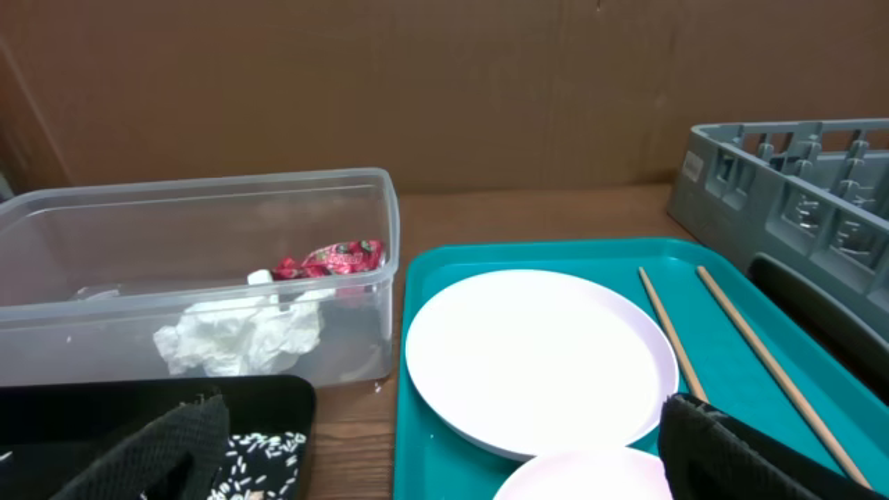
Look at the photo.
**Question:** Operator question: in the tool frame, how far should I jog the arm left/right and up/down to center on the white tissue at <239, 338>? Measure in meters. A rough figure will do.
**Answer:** 0.13 m to the left and 0.10 m down

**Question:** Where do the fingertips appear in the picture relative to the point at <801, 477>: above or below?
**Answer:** above

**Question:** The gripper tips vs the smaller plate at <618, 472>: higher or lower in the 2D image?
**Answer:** higher

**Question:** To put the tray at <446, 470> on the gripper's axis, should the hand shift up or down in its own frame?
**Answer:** down

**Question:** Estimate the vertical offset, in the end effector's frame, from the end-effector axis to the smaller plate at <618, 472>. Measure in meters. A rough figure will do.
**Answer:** 0.12 m down

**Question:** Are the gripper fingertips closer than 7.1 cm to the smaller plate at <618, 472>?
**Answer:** no

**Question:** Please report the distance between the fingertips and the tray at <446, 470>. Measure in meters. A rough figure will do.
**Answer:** 0.19 m

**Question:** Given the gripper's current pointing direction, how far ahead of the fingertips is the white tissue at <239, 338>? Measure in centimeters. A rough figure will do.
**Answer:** 16 cm

